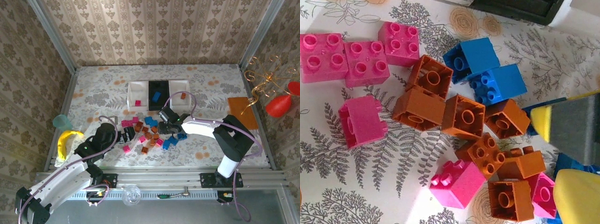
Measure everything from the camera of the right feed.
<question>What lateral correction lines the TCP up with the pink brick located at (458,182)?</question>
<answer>Right by 2.5 centimetres</answer>
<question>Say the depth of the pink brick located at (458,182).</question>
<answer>19.1 centimetres</answer>
